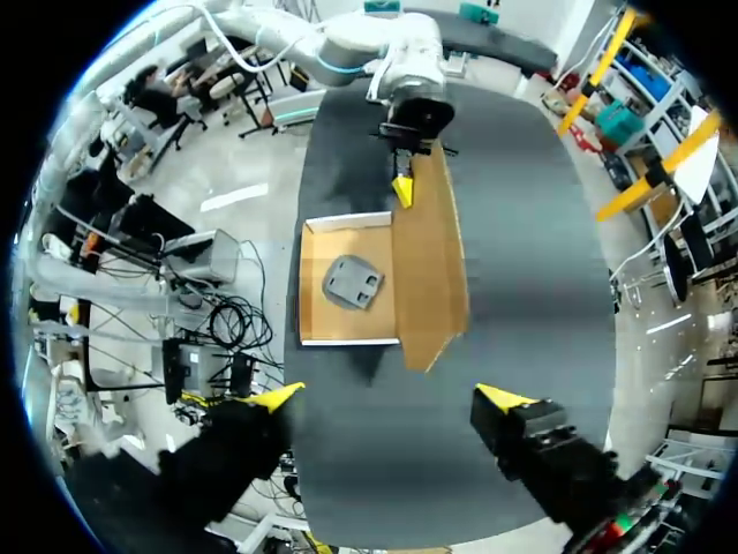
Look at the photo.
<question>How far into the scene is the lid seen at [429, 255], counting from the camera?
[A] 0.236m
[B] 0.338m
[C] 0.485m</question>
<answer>[A] 0.236m</answer>
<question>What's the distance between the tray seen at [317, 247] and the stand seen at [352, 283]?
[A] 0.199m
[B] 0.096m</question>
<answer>[B] 0.096m</answer>
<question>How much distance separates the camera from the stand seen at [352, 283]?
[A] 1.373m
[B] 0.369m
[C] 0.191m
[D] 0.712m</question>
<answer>[B] 0.369m</answer>
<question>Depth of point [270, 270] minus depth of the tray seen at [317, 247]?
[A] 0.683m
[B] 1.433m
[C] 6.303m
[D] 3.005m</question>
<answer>[A] 0.683m</answer>
